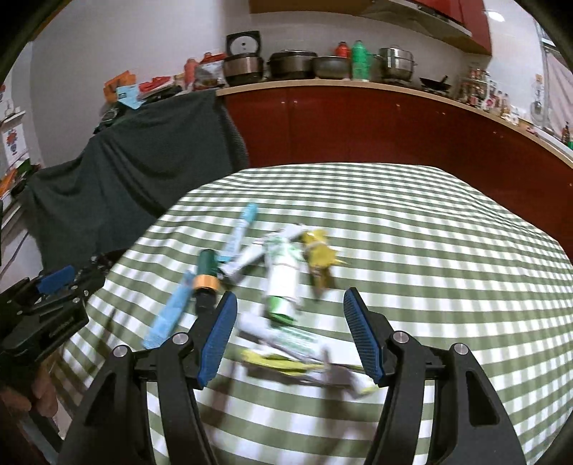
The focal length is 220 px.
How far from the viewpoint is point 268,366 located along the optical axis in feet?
0.412

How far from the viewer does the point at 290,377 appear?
13.5cm

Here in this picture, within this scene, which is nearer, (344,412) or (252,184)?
(344,412)

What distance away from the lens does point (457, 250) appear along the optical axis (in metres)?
0.215

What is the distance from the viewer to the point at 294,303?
165mm

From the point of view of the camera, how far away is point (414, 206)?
0.300m

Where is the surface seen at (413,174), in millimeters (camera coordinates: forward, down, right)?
(416, -147, 275)

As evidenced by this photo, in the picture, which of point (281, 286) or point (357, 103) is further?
point (357, 103)

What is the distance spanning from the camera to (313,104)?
1.074 m

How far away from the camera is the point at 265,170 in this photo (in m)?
0.464

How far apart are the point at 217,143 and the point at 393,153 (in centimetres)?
112.4

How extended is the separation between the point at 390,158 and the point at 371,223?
4.291ft

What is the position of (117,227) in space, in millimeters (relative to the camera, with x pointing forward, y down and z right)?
(1141, -87, -1150)

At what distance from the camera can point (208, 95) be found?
97.4cm

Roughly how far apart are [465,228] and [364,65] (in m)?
1.484

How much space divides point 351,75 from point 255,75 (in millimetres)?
626

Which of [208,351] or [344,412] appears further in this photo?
[344,412]

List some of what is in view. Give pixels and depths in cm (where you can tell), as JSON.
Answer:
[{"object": "white-and-green packet", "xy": [282, 275], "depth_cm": 17.6}, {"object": "light-blue wrapper", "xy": [172, 315], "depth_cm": 16.7}, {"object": "yellow wrapper", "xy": [317, 254], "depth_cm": 20.2}, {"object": "orange band", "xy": [206, 282]}]
